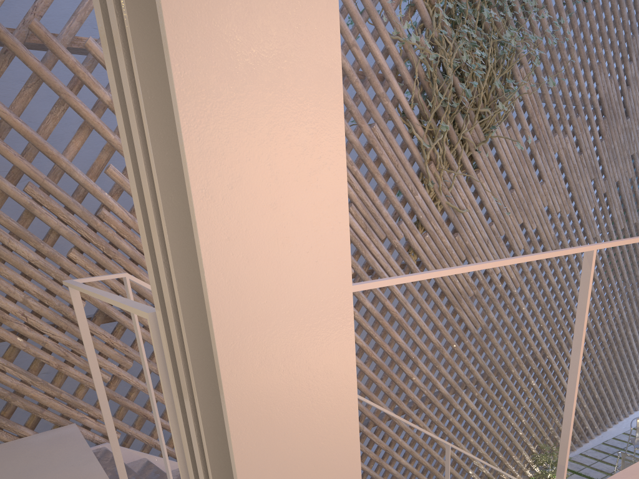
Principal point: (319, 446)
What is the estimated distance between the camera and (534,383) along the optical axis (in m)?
3.55

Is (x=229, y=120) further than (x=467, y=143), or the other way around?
(x=467, y=143)

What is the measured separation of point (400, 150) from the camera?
2.24m

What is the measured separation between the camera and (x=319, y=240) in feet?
1.54

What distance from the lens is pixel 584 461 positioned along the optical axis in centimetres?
411

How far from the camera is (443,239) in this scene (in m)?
2.58

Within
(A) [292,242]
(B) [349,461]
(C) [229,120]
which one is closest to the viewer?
(C) [229,120]

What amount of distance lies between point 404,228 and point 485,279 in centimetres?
74

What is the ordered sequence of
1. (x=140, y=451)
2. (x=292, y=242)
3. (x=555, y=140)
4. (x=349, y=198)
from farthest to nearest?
(x=555, y=140)
(x=349, y=198)
(x=140, y=451)
(x=292, y=242)

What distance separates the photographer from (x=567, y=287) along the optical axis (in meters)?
3.48

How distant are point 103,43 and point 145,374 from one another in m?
0.82

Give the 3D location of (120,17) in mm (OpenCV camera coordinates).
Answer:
(-162, -348, 417)

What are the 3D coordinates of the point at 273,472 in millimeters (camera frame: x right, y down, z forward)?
(-47, 27, 519)

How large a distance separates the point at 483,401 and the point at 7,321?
102 inches

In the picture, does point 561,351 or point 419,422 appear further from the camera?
point 561,351

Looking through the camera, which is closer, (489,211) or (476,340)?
(489,211)

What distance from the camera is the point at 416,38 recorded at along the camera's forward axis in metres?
2.06

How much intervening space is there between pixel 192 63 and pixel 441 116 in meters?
2.42

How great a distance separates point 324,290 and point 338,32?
0.20 metres

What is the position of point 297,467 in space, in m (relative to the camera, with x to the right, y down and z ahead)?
(-0.02, 0.02, 0.54)

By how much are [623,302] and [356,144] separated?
309 centimetres

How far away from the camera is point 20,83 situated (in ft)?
8.53

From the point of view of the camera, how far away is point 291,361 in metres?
0.49
